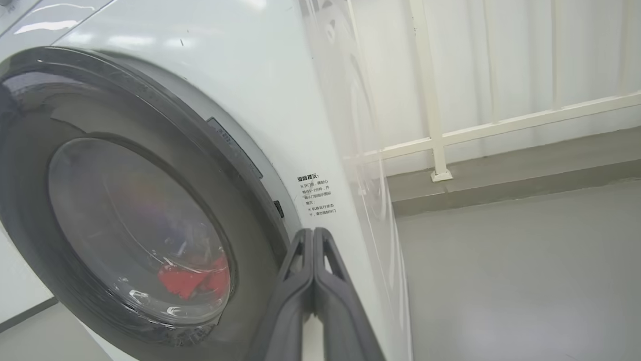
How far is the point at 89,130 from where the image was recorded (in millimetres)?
292

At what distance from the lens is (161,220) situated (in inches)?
17.17

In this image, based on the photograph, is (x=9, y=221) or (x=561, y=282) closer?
(x=9, y=221)

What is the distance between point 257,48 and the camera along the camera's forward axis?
255mm

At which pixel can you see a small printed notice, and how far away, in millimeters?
(316, 194), 294 millimeters

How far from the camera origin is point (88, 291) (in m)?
0.428

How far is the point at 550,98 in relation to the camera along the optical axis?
1111 millimetres

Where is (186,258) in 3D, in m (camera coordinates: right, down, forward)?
(-0.236, 0.136, 0.470)

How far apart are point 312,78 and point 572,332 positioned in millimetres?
717

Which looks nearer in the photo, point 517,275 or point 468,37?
point 517,275

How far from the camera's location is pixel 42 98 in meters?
0.272

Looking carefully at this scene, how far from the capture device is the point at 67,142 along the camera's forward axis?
1.073ft

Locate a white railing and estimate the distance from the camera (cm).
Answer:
[438,139], 118.8 cm

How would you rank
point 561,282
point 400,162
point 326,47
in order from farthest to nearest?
point 400,162 > point 561,282 > point 326,47

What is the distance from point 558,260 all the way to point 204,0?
3.095ft

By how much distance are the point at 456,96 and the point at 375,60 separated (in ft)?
1.144

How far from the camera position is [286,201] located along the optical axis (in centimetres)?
31.1

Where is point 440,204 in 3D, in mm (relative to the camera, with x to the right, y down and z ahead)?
(471, 98, 1139)

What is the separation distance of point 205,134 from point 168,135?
0.037m
